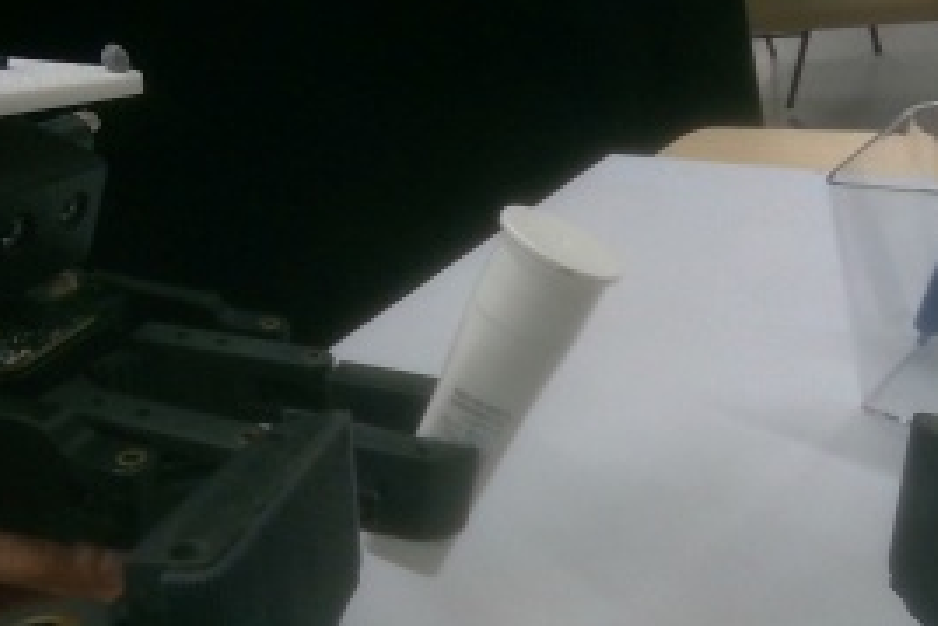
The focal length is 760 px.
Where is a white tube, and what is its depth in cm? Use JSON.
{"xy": [547, 274], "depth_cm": 15.6}
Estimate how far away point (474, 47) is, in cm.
104.3
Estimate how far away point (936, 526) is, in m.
0.092
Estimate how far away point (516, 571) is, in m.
0.304
